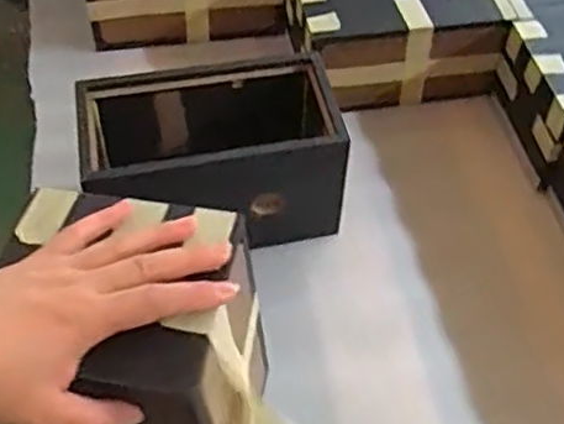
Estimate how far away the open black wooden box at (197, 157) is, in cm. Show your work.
Edges: (78, 150), (349, 150)
Actual size: about 24.1 cm
Apparent size = 349 - 78 = 271 px
Focal length: about 770 px
Distance = focal length * actual size / apparent size = 770 * 24.1 / 271 = 68.5 cm
